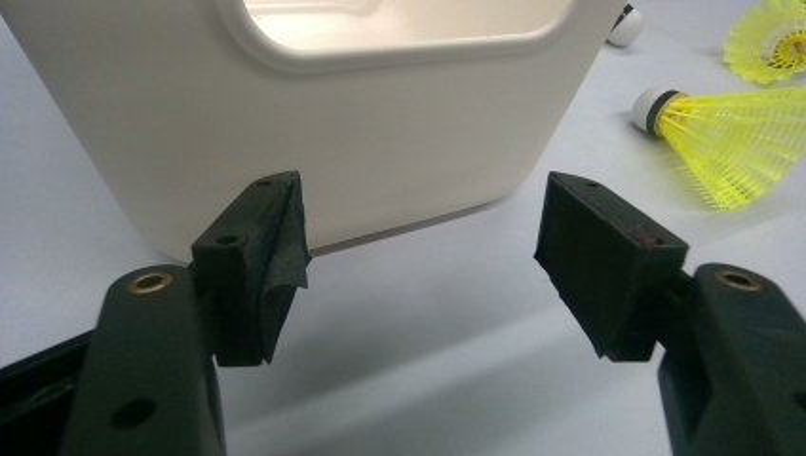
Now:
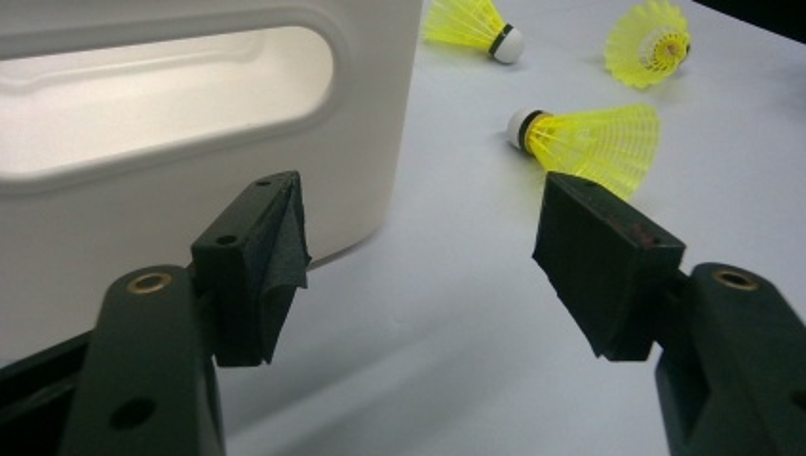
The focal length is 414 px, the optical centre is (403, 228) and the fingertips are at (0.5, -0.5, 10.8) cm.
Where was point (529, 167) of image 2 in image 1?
[655, 148]
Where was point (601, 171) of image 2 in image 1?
[737, 159]
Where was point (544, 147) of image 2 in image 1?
[680, 128]
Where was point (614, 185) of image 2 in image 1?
[752, 174]
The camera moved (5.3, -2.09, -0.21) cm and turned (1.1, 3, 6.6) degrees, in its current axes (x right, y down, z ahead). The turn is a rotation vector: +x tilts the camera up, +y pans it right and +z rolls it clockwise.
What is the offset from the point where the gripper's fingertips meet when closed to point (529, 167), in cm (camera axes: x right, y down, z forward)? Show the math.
Same point in image 1: (655, 148)
Lens distortion: small
Corrected for the turn = (655, 148) rotated by (-1.1, -3, -6.6) degrees = (615, 132)
Shift in x = 615 - 529 = 86 px
Pixels from centre = 615 - 403 = 212 px
Depth = (focal length × move right - pixels from centre × move ahead) / shift = (414 × 5.3 - 212 × (-0.21)) / 86 = (2194.2 - (-44.52)) / 86 = 2238.72 / 86 = 26.0 cm
Right of the camera = (x - centre x) × depth / focal length = (529 - 403) × 26.0 / 414 = 7.9 cm
Down from the camera = (y - centre y) × depth / focal length = (167 - 228) × 26.0 / 414 = -3.8 cm
Offset = (right, down, depth) - fingertips = (7.9, -3.8, 26.0) - (0.5, -0.5, 10.8) = (7.4, -3.3, 15.2) cm
Between the fingers? no
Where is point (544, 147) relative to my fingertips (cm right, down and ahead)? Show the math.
Same point in image 1: (680, 128)
Lens distortion: small
Corrected for the turn = (680, 128) rotated by (-1.1, -3, -6.6) degrees = (636, 111)
Shift in x = 636 - 544 = 92 px
Pixels from centre = 636 - 403 = 233 px
Depth = (focal length × move right - pixels from centre × move ahead) / shift = (414 × 5.3 - 233 × (-0.21)) / 92 = (2194.2 - (-48.93)) / 92 = 2243.13 / 92 = 24.4 cm
Right of the camera = (x - centre x) × depth / focal length = (544 - 403) × 24.4 / 414 = 8.3 cm
Down from the camera = (y - centre y) × depth / focal length = (147 - 228) × 24.4 / 414 = -4.8 cm
Offset = (right, down, depth) - fingertips = (8.3, -4.8, 24.4) - (0.5, -0.5, 10.8) = (7.8, -4.3, 13.6) cm
Between the fingers? no
